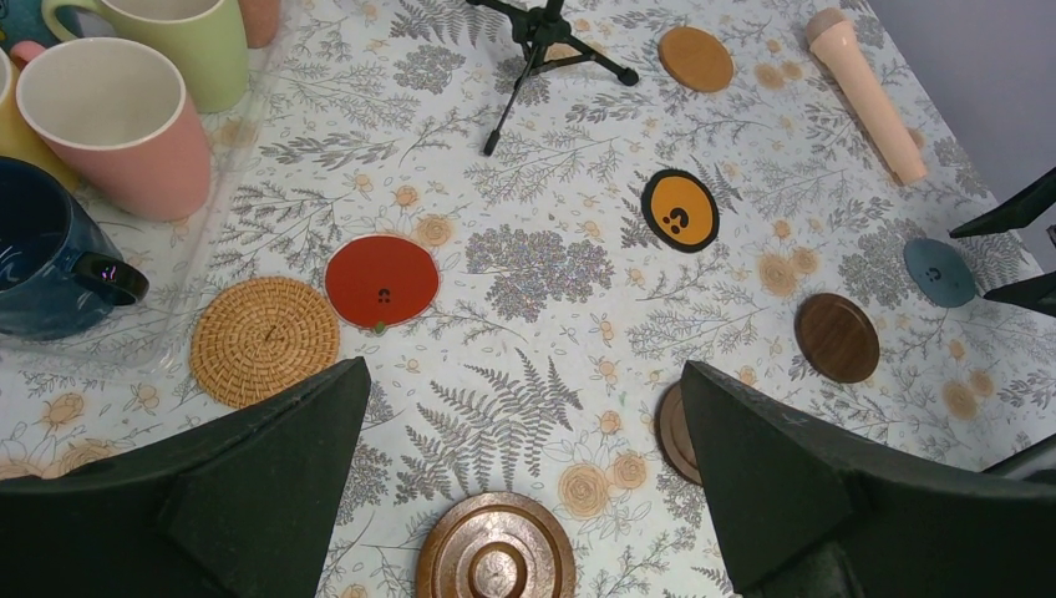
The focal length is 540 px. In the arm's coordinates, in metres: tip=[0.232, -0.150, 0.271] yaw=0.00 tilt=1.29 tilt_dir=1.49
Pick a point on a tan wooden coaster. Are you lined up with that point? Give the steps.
Tan wooden coaster: at (496, 551)
Spot straight below the gripper: (434, 470)
Offset right in the picture ~ 0.046 m
Offset up in the picture ~ -0.052 m
Picture right, in the arm's axes = (cos(yaw), sin(yaw)) = (cos(0.00), sin(0.00)) = (1.000, 0.000)
Picture up, in the arm's axes = (-sin(yaw), cos(yaw)) = (0.000, 1.000)
Move = offset right * picture right + offset up * picture up = 0.046 * (1.000, 0.000) + (-0.052) * (0.000, 1.000) = (0.046, -0.052) m
Target = tip + move = (0.232, -0.150) + (0.046, -0.052) = (0.278, -0.202) m
Distance to move = sqrt(0.046**2 + (-0.052)**2) = 0.069 m
Lined up (within 0.02 m)? 0.069 >= 0.02, so no
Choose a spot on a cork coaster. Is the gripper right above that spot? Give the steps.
Cork coaster: at (265, 339)
Spot straight below the gripper: (434, 470)
Offset right in the picture ~ -0.126 m
Offset up in the picture ~ 0.086 m
Picture right, in the arm's axes = (cos(yaw), sin(yaw)) = (cos(0.00), sin(0.00)) = (1.000, 0.000)
Picture up, in the arm's axes = (-sin(yaw), cos(yaw)) = (0.000, 1.000)
Move = offset right * picture right + offset up * picture up = -0.126 * (1.000, 0.000) + 0.086 * (0.000, 1.000) = (-0.126, 0.086) m
Target = tip + move = (0.232, -0.150) + (-0.126, 0.086) = (0.106, -0.064) m
Distance to move = sqrt((-0.126)**2 + 0.086**2) = 0.153 m
Lined up (within 0.02 m)? 0.153 >= 0.02, so no
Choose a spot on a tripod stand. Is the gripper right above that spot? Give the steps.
Tripod stand: at (541, 28)
Spot straight below the gripper: (434, 470)
Offset right in the picture ~ 0.060 m
Offset up in the picture ~ 0.369 m
Picture right, in the arm's axes = (cos(yaw), sin(yaw)) = (cos(0.00), sin(0.00)) = (1.000, 0.000)
Picture up, in the arm's axes = (-sin(yaw), cos(yaw)) = (0.000, 1.000)
Move = offset right * picture right + offset up * picture up = 0.060 * (1.000, 0.000) + 0.369 * (0.000, 1.000) = (0.060, 0.369) m
Target = tip + move = (0.232, -0.150) + (0.060, 0.369) = (0.292, 0.219) m
Distance to move = sqrt(0.060**2 + 0.369**2) = 0.374 m
Lined up (within 0.02 m)? 0.374 >= 0.02, so no
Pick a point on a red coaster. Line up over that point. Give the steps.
Red coaster: at (382, 277)
Spot straight below the gripper: (434, 470)
Offset right in the picture ~ -0.051 m
Offset up in the picture ~ 0.144 m
Picture right, in the arm's axes = (cos(yaw), sin(yaw)) = (cos(0.00), sin(0.00)) = (1.000, 0.000)
Picture up, in the arm's axes = (-sin(yaw), cos(yaw)) = (0.000, 1.000)
Move = offset right * picture right + offset up * picture up = -0.051 * (1.000, 0.000) + 0.144 * (0.000, 1.000) = (-0.051, 0.144) m
Target = tip + move = (0.232, -0.150) + (-0.051, 0.144) = (0.181, -0.006) m
Distance to move = sqrt((-0.051)**2 + 0.144**2) = 0.153 m
Lined up before the move (within 0.02 m)? 0.153 >= 0.02, so no
